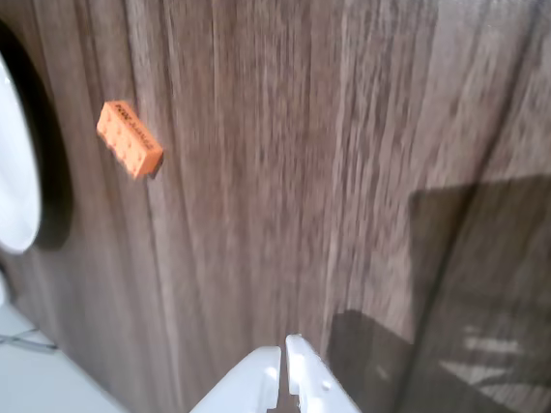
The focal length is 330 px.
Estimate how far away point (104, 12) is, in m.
0.167
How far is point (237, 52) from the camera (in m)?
0.129
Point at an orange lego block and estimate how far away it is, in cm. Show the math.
Pixel: (126, 134)
Opposite edges: (103, 107), (153, 170)
Size in pixels = √((153 - 103)² + (170 - 107)²) = 80 px
Physical size ≈ 4.0 cm
Depth = focal length × physical size / size in pixels = 330 × 4.0 / 80 = 16.5 cm
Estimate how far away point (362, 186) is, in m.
0.116
